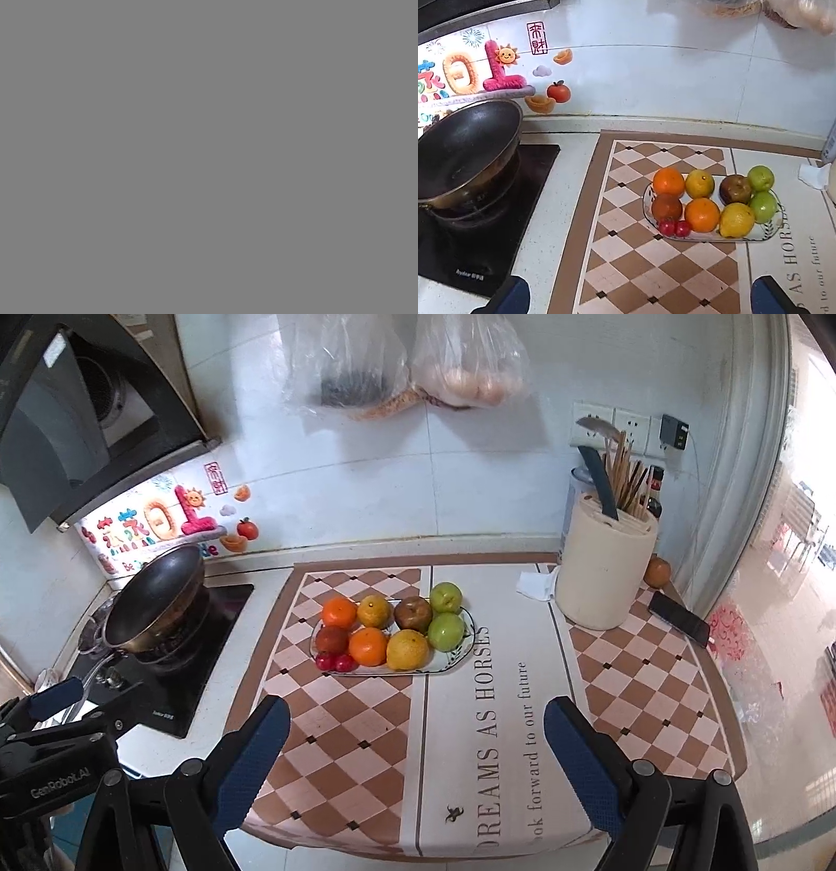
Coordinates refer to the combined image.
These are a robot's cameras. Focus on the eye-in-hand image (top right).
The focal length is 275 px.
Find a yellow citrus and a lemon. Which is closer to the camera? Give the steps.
Yellow citrus: at (700, 183), depth ≈ 49.1 cm
Lemon: at (737, 219), depth ≈ 43.4 cm
Comparison: 43.4 < 49.1
Answer: lemon
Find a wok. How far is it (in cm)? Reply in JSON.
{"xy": [461, 153], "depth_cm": 54.1}
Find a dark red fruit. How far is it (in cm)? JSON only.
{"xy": [667, 207], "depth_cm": 46.0}
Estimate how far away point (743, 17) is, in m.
0.430
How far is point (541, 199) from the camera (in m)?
0.545
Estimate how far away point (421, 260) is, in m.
0.437
